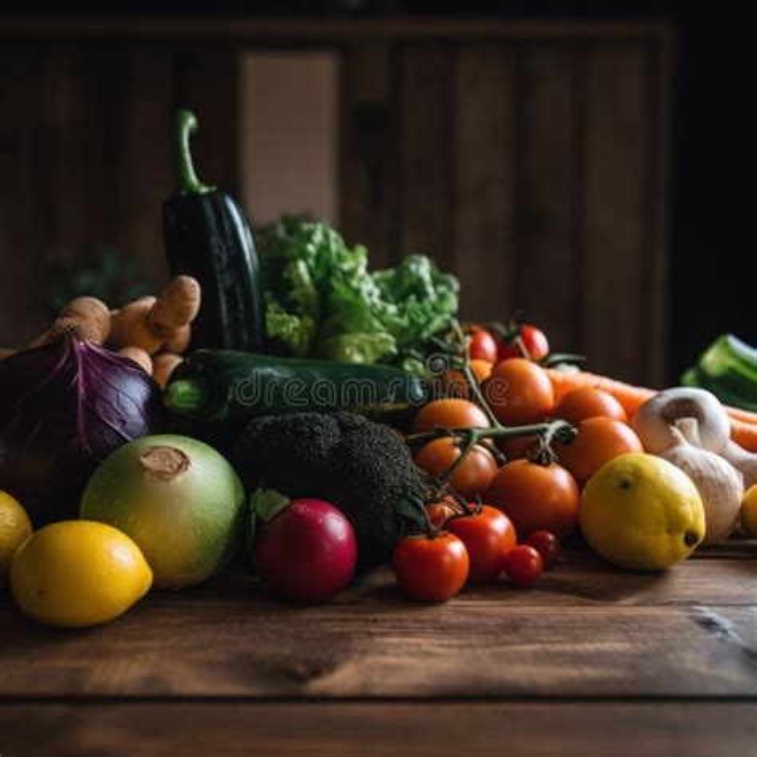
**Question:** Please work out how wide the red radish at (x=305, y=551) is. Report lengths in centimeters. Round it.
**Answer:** The red radish at (x=305, y=551): about 6 centimeters.

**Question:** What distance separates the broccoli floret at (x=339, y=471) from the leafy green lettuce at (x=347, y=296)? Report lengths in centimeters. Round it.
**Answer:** approx 34 centimeters

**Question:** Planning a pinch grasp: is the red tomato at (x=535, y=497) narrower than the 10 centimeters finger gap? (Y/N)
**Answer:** Y.

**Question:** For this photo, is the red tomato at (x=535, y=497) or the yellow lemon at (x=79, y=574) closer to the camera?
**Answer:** The yellow lemon, I think.

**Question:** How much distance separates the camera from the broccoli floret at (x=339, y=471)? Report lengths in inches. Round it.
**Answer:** Depth: 34 inches.

